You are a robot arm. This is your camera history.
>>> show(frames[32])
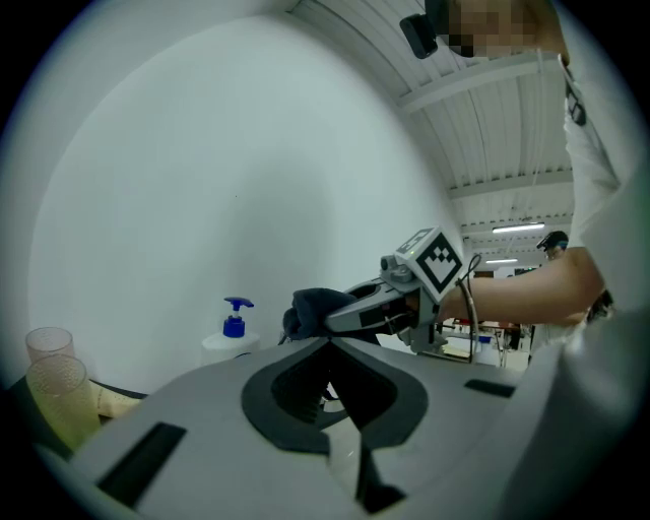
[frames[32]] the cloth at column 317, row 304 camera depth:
174 mm
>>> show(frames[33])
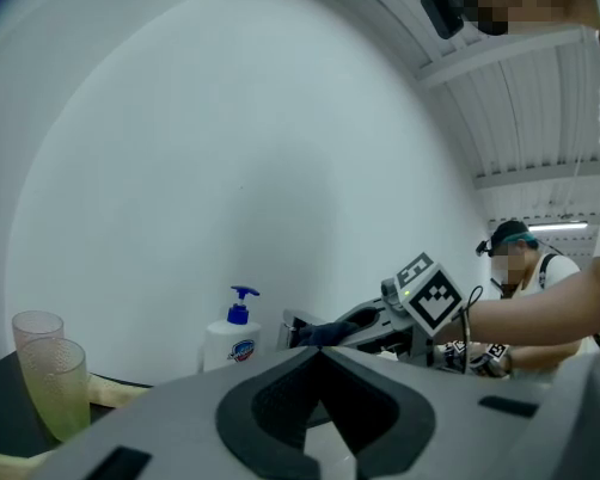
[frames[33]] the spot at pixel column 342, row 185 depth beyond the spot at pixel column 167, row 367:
231 mm
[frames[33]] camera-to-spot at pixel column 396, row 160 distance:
628 mm
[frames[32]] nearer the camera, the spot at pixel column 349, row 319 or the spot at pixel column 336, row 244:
The spot at pixel column 349, row 319
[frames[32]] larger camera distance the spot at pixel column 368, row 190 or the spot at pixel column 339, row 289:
The spot at pixel column 368, row 190
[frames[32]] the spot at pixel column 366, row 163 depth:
515 mm
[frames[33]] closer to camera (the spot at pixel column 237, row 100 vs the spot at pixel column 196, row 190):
The spot at pixel column 196, row 190
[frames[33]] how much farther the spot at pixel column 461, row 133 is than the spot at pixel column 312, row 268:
957 mm
